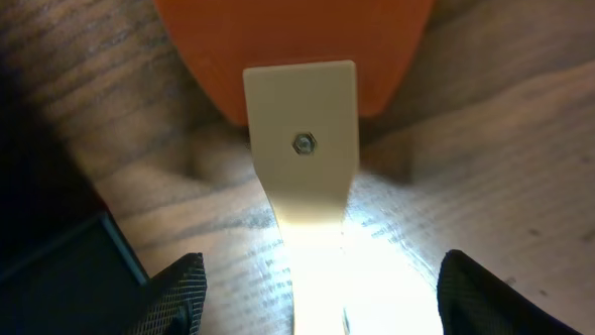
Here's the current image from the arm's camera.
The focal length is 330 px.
the camera and the spot at (370, 277) less than 10in apart? Format: JSON

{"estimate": true}

Which is further off, the spot at (516, 78) or the spot at (210, 308)? Format: JSON

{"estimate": "spot at (210, 308)"}

Tell me whether the spot at (241, 327) is closer to the camera than the spot at (300, 255). Format: JSON

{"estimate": false}

For this image, determine the depth of the spot at (184, 146). Answer in inches. Format: JSON

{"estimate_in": 4.8}

Check whether the distance from the camera to the spot at (431, 283) is below 9in. Format: JSON

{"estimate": true}

